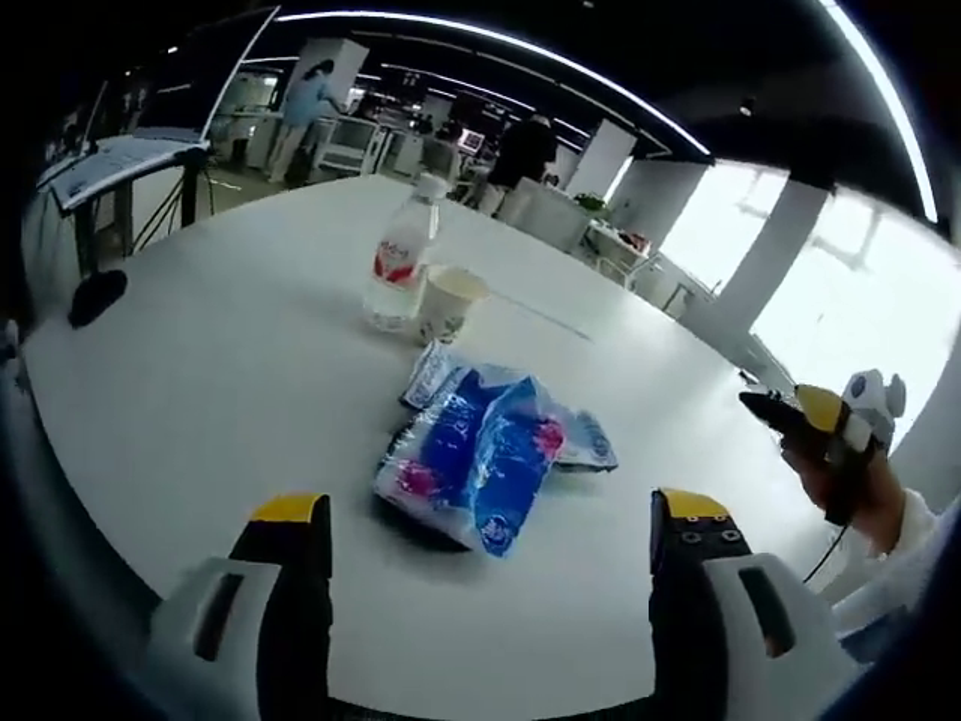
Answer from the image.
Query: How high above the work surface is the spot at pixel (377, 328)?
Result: It's 0.0 cm up.
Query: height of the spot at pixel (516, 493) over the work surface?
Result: It's 3.4 cm up.
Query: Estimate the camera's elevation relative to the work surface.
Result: It's 22.0 cm up.
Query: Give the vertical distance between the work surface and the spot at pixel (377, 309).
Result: Its height is 2.6 cm.
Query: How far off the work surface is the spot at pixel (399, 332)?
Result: It's 0.0 cm up.
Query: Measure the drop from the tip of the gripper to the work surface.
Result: I'd estimate 11.3 cm.
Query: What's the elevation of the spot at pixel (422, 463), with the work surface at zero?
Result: It's 3.5 cm up.
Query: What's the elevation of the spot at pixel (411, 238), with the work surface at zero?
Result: Its height is 11.6 cm.
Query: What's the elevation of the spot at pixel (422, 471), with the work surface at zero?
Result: It's 3.4 cm up.
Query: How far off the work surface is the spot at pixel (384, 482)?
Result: Its height is 3.0 cm.
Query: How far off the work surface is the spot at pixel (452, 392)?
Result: Its height is 4.6 cm.
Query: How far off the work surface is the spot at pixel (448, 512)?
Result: It's 4.9 cm up.
